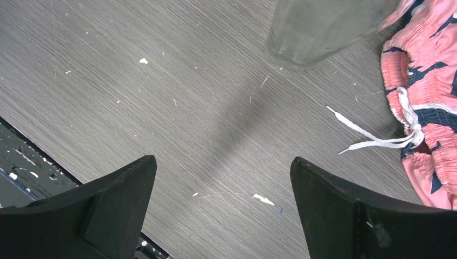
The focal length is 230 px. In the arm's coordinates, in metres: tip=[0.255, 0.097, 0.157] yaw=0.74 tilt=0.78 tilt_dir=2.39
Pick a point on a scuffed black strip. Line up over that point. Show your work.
Scuffed black strip: pixel (43, 178)
Going straight down, the gripper lands at: (232, 135)
Gap right in the image: about -0.272 m
Gap up in the image: about -0.065 m
Image right, in the arm's axes = (cos(yaw), sin(yaw)) = (cos(0.74), sin(0.74)) = (0.738, 0.674)
Image up, in the arm's axes = (-sin(yaw), cos(yaw)) = (-0.674, 0.738)
Move = gap right * image right + gap up * image up = -0.272 * (0.738, 0.674) + (-0.065) * (-0.674, 0.738) = (-0.157, -0.231) m
Goal = tip + move = (0.255, 0.097) + (-0.157, -0.231) = (0.098, -0.134) m
Distance to move = sqrt((-0.157)^2 + (-0.231)^2) = 0.279 m
Lined up already (within 0.02 m)? 0.279 >= 0.02, so no
